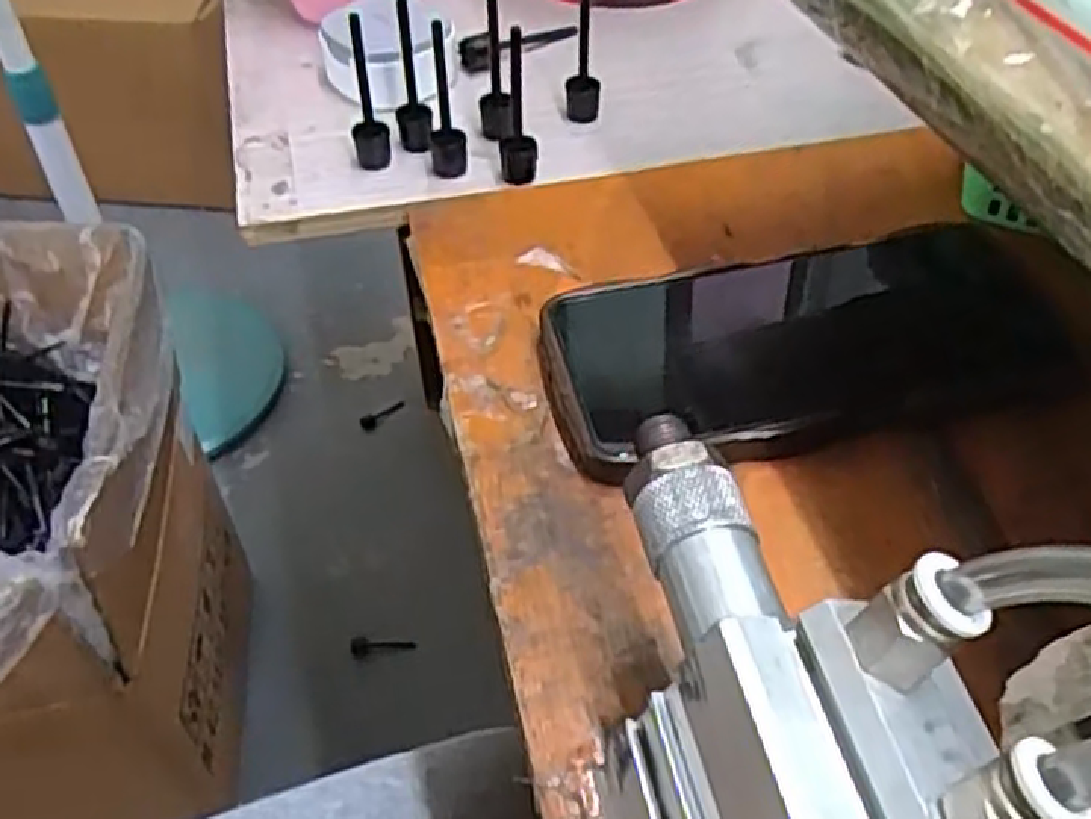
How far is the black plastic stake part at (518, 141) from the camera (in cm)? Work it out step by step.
Opposite edges: (519, 26), (519, 185)
True size ≈ 6.2 cm
Apparent size = 185 - 26 = 159 px
Focal length ≈ 1050 px
Distance = focal length · true size / apparent size = 1050 · 6.2 / 159 = 40.9 cm
